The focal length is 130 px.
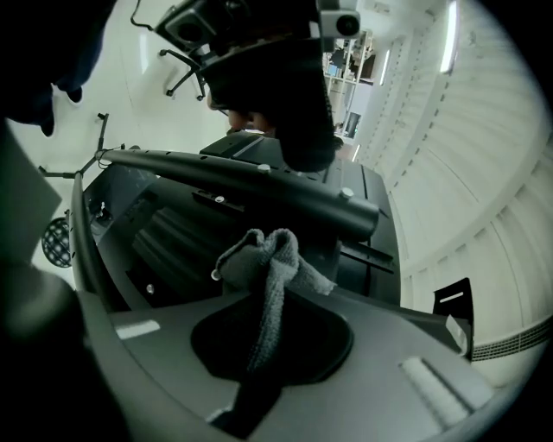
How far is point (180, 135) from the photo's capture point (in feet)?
3.613

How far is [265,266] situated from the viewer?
0.337 feet

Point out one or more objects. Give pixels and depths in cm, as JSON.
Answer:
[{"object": "grey cloth", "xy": [266, 259], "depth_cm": 10.3}]

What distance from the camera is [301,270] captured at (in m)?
0.108

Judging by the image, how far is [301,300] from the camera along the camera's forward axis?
0.074 m

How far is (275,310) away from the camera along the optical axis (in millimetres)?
84

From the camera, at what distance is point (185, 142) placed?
3.932 ft
